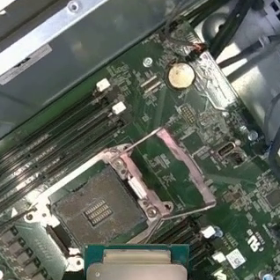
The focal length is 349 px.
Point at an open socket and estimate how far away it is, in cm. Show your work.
Location: (99, 211)
Edges: (98, 154), (129, 230)
Apparent size = √((129 − 98)² + (230 − 154)²) = 82 px
Actual size ≈ 6.6 cm
Depth = focal length × actual size ÷ apparent size = 349 × 6.6 ÷ 82 = 28.1 cm
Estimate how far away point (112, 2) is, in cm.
13.1
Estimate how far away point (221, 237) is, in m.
0.28
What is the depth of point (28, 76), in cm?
18.6
